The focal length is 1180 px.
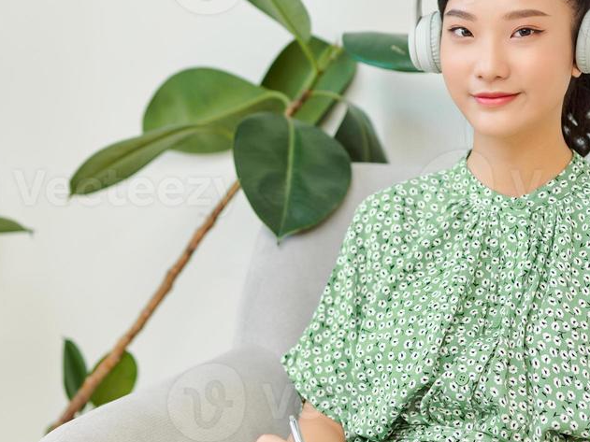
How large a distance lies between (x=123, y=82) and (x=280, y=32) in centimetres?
33

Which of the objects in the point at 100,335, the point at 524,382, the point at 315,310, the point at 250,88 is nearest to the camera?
the point at 524,382

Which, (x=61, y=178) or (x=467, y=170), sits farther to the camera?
(x=61, y=178)

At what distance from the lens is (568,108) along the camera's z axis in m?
1.54

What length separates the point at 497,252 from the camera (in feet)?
4.61

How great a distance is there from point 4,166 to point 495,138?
1277 mm

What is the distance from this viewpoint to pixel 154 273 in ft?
7.54

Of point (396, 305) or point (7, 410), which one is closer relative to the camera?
point (396, 305)

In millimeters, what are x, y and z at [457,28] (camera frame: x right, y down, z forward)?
(188, -222, 1370)

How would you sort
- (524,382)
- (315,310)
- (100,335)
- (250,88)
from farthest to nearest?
(100,335) → (250,88) → (315,310) → (524,382)

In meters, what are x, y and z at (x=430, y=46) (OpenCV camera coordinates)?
(0.16, -0.21, 1.42)

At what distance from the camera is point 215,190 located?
87.6 inches

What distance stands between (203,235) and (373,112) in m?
0.38

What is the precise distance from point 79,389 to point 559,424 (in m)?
1.03

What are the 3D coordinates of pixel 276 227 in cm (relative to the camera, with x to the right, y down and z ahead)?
(-3, 1, 162)

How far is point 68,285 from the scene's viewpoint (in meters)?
2.36

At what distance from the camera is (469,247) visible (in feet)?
4.63

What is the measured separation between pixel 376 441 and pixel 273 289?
0.33 meters

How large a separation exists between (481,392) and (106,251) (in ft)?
3.80

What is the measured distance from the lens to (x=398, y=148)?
2072 millimetres

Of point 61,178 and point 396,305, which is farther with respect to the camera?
point 61,178

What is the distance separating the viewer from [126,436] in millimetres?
1319

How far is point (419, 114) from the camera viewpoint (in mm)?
2038
